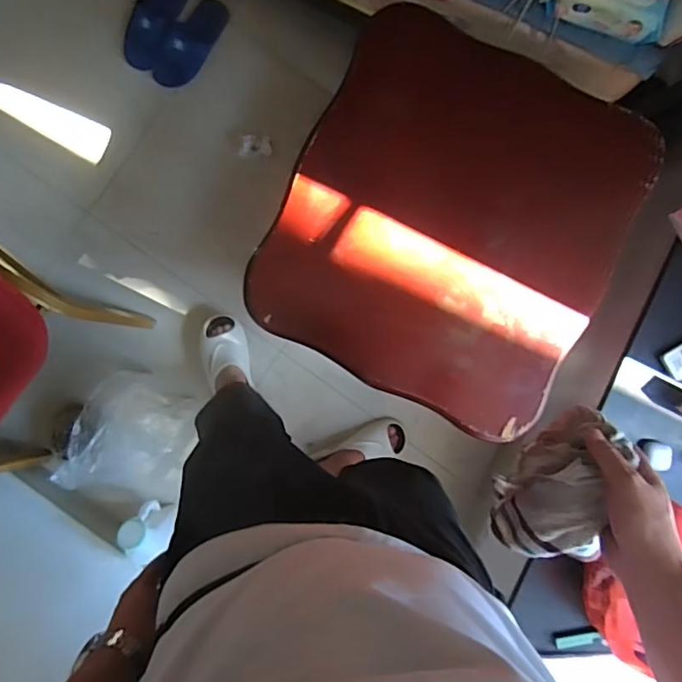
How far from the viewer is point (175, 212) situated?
136.9cm

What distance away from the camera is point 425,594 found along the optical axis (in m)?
0.36

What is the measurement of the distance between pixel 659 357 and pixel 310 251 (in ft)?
2.29

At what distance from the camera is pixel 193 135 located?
1334mm

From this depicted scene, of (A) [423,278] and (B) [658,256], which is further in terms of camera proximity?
(B) [658,256]

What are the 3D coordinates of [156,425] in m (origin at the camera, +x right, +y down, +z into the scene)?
(-0.470, 0.210, 1.349)

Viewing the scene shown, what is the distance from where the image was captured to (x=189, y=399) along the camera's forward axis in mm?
1395

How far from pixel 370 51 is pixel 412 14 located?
0.262 ft

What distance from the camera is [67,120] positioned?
1.31 metres

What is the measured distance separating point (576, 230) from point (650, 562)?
0.53 m

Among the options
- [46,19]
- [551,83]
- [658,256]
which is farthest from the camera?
[46,19]

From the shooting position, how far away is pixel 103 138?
4.347 ft

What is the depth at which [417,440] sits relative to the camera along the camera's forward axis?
1.38m

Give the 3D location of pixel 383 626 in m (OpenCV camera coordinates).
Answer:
(0.023, 0.163, 0.316)

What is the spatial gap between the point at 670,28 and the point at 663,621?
946 millimetres

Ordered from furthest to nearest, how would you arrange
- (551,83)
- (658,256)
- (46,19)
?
(46,19)
(658,256)
(551,83)

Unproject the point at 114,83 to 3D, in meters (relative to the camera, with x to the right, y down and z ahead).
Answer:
(-0.572, -0.651, 1.309)

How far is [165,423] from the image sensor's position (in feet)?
4.47

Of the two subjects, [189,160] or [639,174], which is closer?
[639,174]

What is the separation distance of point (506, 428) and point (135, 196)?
3.468 feet

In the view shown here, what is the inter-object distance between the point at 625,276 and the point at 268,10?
3.385 ft

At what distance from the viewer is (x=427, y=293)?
33.69 inches

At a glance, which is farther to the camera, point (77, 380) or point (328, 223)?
point (77, 380)
